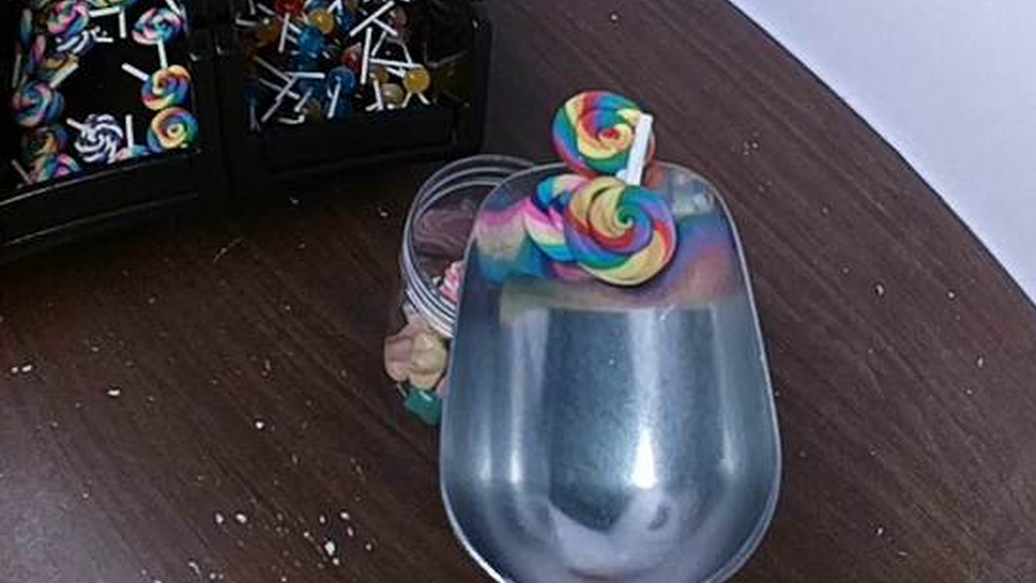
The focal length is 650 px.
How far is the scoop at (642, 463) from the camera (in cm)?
11.1
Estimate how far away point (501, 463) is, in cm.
10.8
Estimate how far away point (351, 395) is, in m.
0.274
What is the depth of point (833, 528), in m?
0.333
